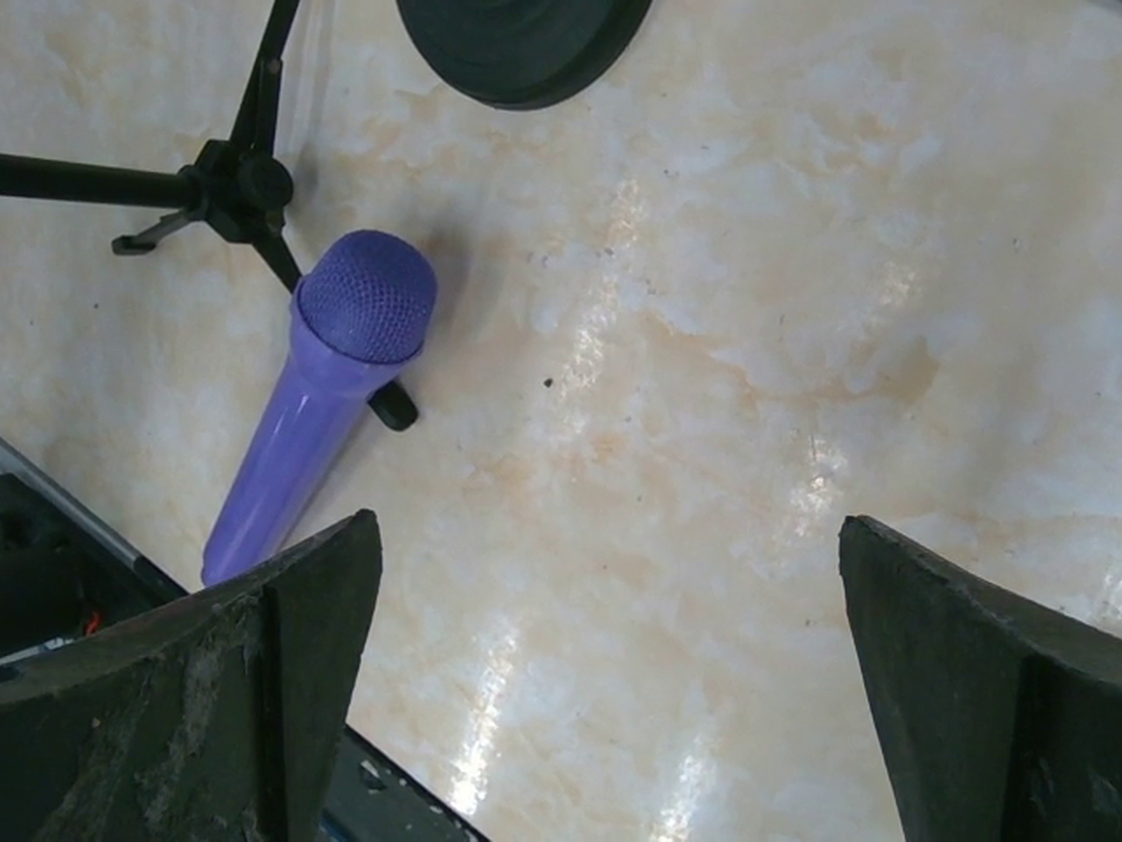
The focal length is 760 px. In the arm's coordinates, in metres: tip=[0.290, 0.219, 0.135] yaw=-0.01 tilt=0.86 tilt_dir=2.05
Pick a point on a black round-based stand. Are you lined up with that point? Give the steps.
Black round-based stand: at (518, 53)
Where the gripper would land if lowered vertically: (787, 444)
Offset right in the image ≈ -0.094 m
Offset up in the image ≈ 0.133 m
Image right, in the arm's axes = (cos(yaw), sin(yaw)) = (cos(-0.01), sin(-0.01)) = (1.000, -0.010)
Image up, in the arm's axes = (-sin(yaw), cos(yaw)) = (0.010, 1.000)
Move = offset right * image right + offset up * image up = -0.094 * (1.000, -0.010) + 0.133 * (0.010, 1.000) = (-0.093, 0.134) m
New position = tip + move = (0.290, 0.219) + (-0.093, 0.134) = (0.197, 0.353) m
Length of the move = sqrt((-0.093)^2 + 0.134^2) = 0.163 m
Lined up (within 0.02 m)? 0.163 >= 0.02, so no
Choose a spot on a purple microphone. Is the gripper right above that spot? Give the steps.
Purple microphone: at (369, 290)
Where the gripper would land if lowered vertically: (787, 444)
Offset right in the image ≈ -0.132 m
Offset up in the image ≈ 0.051 m
Image right, in the arm's axes = (cos(yaw), sin(yaw)) = (cos(-0.01), sin(-0.01)) = (1.000, -0.010)
Image up, in the arm's axes = (-sin(yaw), cos(yaw)) = (0.010, 1.000)
Move = offset right * image right + offset up * image up = -0.132 * (1.000, -0.010) + 0.051 * (0.010, 1.000) = (-0.131, 0.052) m
New position = tip + move = (0.290, 0.219) + (-0.131, 0.052) = (0.159, 0.271) m
Length of the move = sqrt((-0.131)^2 + 0.052^2) = 0.141 m
Lined up (within 0.02 m)? 0.141 >= 0.02, so no
